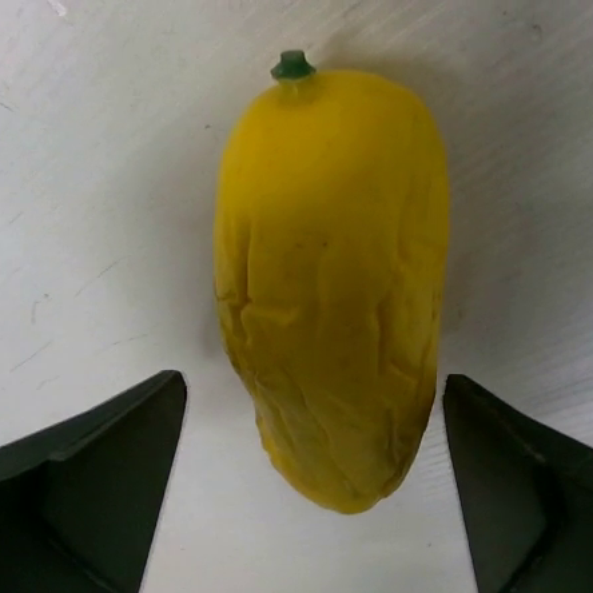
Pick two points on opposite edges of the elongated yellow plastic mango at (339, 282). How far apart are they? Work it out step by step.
True size ≈ 4.6 cm
Endpoints: (215, 272), (442, 292)
Size in the image = sqrt((442 - 215)^2 + (292 - 272)^2) = 228 px
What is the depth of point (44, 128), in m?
0.116
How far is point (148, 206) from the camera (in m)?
0.128
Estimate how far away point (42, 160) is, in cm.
12.2
